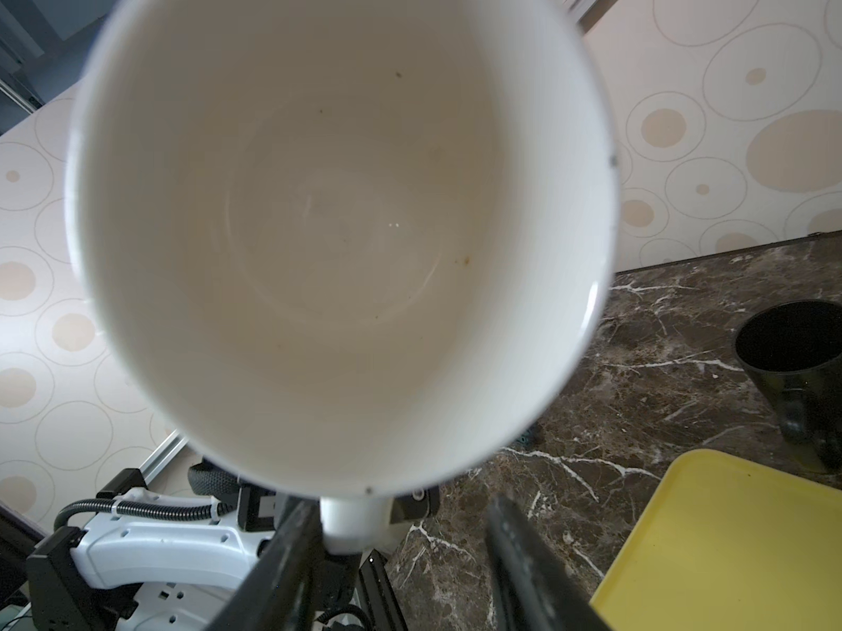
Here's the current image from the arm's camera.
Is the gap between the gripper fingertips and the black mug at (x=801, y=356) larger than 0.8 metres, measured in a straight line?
No
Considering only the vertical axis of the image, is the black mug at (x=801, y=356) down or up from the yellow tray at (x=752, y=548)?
Up
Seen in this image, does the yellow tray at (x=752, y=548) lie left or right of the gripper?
Right
